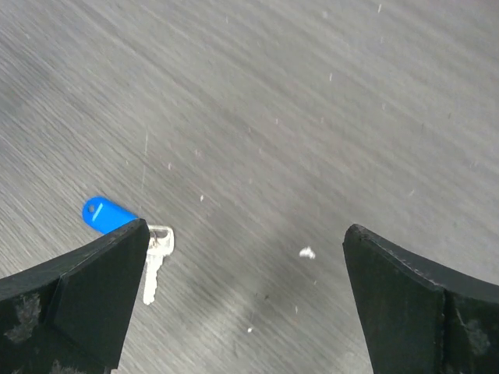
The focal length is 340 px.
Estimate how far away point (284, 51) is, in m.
0.26
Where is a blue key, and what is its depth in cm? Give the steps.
Position in the image: (107, 216)
Edges: (99, 232), (115, 204)
Size in pixels = sqrt((115 - 99)^2 + (232 - 204)^2) = 32 px
Physical size ≈ 2.3 cm
Distance from the camera = focal length * physical size / size in pixels = 340 * 2.3 / 32 = 24.4 cm
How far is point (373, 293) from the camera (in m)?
0.11
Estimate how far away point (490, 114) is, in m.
0.24
